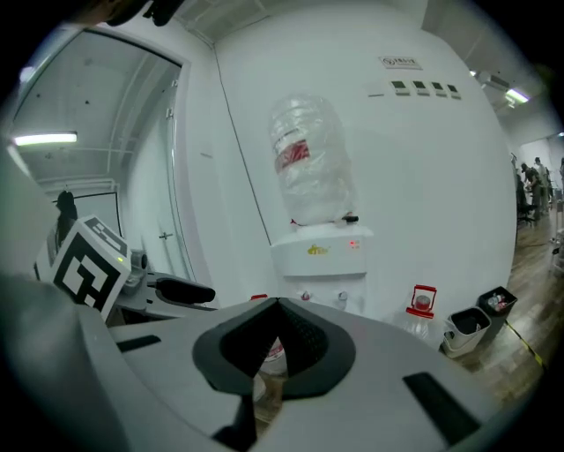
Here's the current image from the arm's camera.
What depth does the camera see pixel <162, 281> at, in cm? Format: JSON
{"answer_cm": 14}
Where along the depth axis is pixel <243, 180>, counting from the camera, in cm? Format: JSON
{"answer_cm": 70}
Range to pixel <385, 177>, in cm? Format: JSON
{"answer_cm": 47}
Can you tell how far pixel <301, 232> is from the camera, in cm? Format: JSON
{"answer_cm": 42}
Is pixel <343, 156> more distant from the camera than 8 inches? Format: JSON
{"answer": true}
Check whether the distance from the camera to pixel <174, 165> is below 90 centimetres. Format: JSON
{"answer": true}
